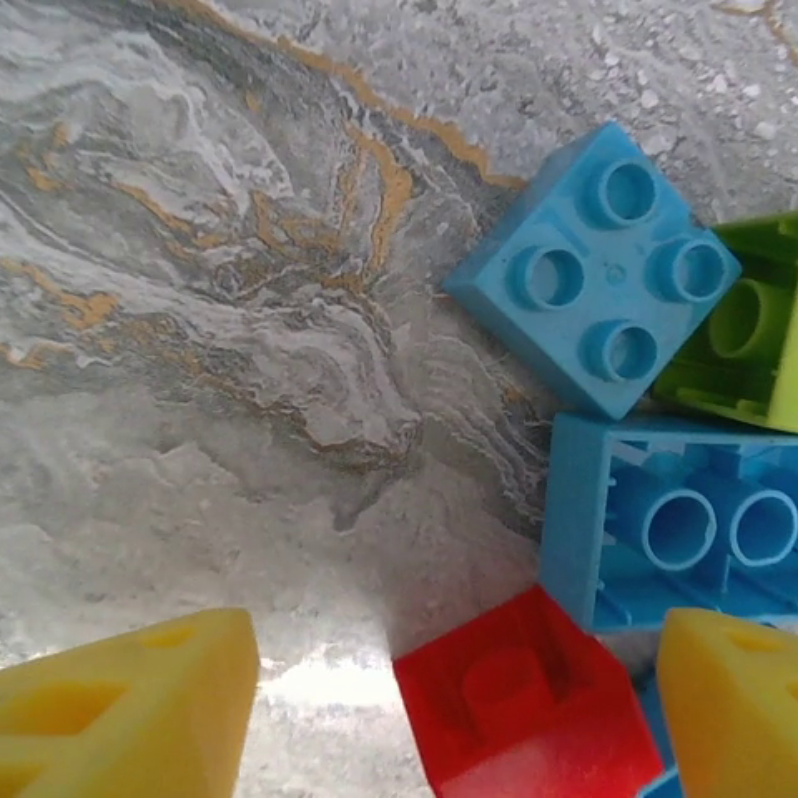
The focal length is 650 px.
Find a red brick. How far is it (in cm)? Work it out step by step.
Position in the image: (516, 705)
Endpoints: (419, 754), (628, 675)
Span in pixels = sqrt((628 - 419)^2 + (754 - 675)^2) = 223 px
Real span ≈ 3.3 cm
Distance from the camera = focal length * real span / span in pixels = 650 * 3.3 / 223 = 9.6 cm
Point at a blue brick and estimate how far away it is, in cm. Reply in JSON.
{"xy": [738, 526], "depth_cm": 10.9}
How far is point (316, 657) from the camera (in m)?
0.11
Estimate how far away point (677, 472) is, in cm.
10.8
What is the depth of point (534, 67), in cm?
10.8
